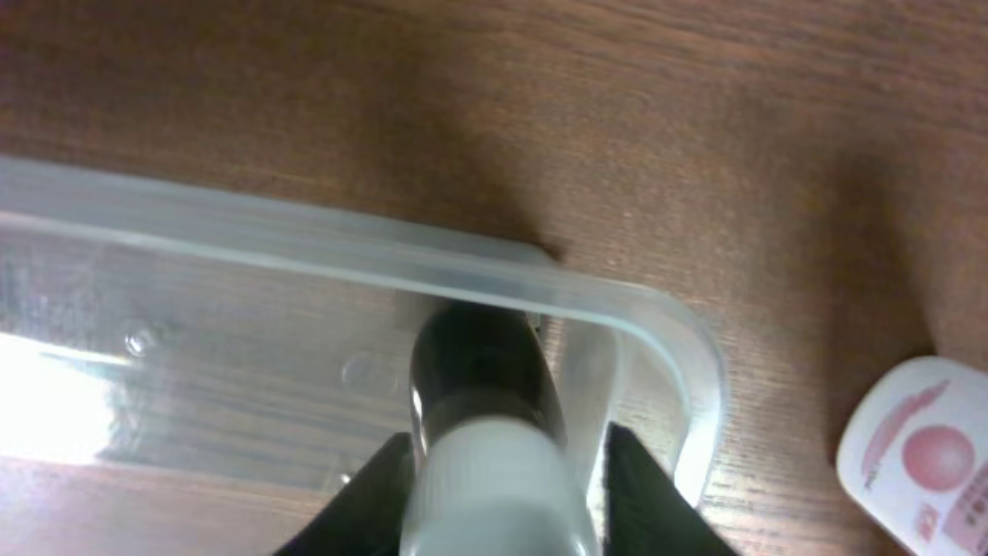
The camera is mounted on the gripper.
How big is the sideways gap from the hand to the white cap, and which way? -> 2 millimeters right
